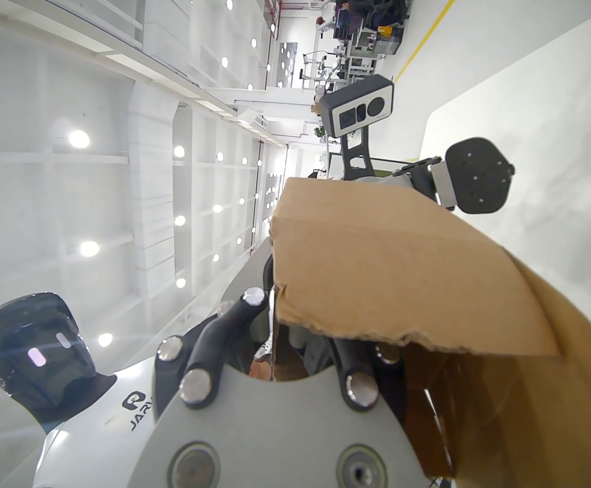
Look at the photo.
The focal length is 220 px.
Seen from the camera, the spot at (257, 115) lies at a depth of 552.7 cm.
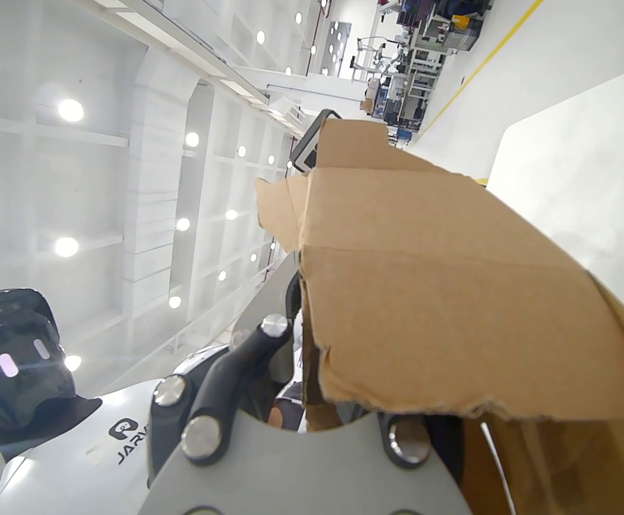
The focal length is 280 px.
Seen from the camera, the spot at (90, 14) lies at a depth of 283.8 cm.
